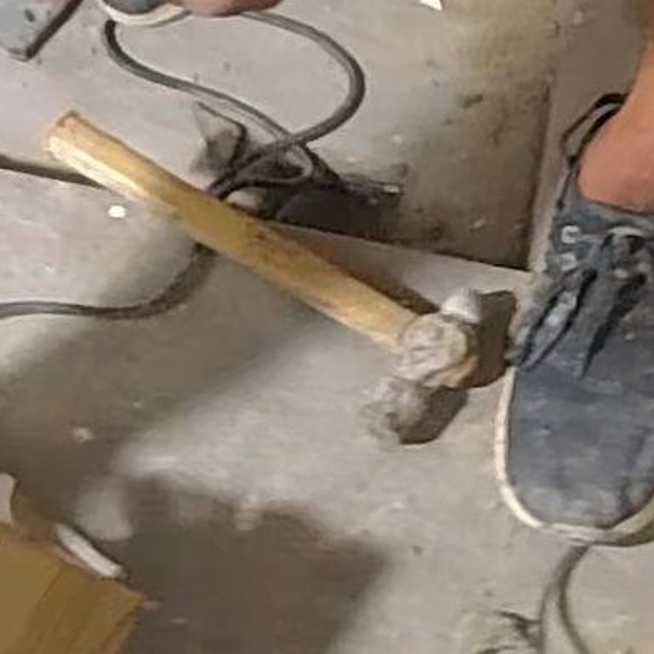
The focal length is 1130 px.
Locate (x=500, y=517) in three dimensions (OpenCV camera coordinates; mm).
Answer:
(103, 113, 666)

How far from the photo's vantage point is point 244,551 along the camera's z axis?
659 millimetres

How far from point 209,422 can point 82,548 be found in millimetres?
107

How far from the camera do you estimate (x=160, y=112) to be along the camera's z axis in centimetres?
89.1

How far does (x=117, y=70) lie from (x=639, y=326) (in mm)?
485

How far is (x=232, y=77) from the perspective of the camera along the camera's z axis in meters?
0.90

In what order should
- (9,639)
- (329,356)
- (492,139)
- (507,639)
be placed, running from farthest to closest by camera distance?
(492,139), (329,356), (507,639), (9,639)

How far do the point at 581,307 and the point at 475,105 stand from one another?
11.95 inches

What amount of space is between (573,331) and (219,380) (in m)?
0.22

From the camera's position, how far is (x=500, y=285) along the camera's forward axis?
728 millimetres

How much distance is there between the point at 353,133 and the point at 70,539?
0.40 metres

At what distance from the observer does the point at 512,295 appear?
2.385 feet

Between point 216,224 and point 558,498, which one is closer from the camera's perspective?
point 558,498

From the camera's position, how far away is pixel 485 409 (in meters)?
0.70

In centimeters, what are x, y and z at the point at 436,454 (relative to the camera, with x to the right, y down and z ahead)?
(6.6, 7.7, 68.2)

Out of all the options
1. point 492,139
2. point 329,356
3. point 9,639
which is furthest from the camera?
point 492,139

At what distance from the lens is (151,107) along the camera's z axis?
0.89m

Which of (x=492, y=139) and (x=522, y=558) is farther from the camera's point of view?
(x=492, y=139)

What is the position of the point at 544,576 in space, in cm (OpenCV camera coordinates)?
(12.7, 14.6, 65.6)

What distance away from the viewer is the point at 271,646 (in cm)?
64.0

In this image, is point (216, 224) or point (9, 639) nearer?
point (9, 639)

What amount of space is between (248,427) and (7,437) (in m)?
0.14

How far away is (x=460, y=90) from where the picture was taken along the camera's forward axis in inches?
35.62
